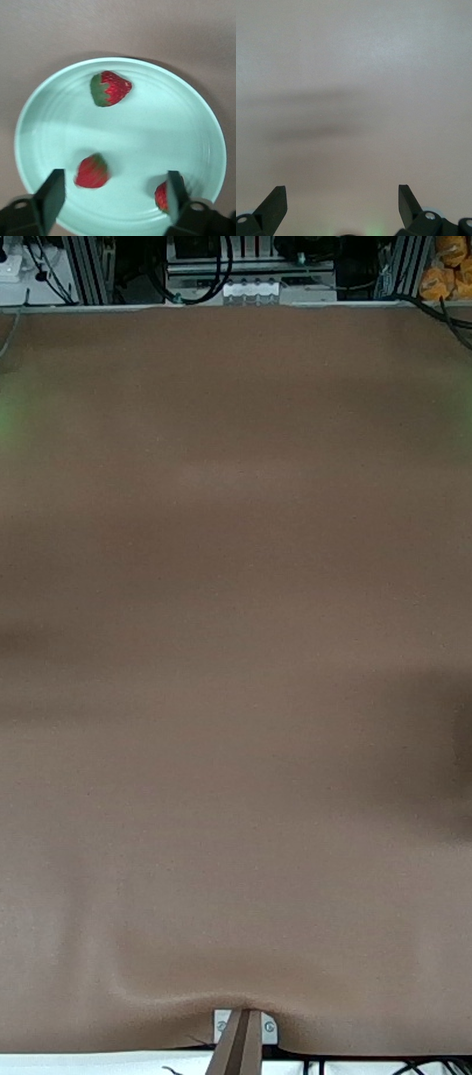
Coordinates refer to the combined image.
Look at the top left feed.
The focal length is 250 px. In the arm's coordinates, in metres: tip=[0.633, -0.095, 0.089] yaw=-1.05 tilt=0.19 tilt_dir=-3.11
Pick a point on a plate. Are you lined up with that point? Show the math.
Plate: pixel (136, 133)
Going straight down, the gripper lands at: (128, 137)
Offset right in the picture ≈ 0.007 m
Offset up in the picture ≈ 0.005 m
Picture right, in the arm's axes = (cos(yaw), sin(yaw)) = (cos(-1.05), sin(-1.05)) = (0.498, -0.867)
Picture up, in the arm's axes = (-sin(yaw), cos(yaw)) = (0.867, 0.498)
Move = offset right * picture right + offset up * picture up = 0.007 * (0.498, -0.867) + 0.005 * (0.867, 0.498) = (0.008, -0.004) m
Goal = tip + move = (0.633, -0.095) + (0.008, -0.004) = (0.641, -0.099) m
Distance to move = sqrt(0.008^2 + (-0.004)^2) = 0.009 m
Lined up (within 0.02 m)? 0.009 < 0.02, so yes
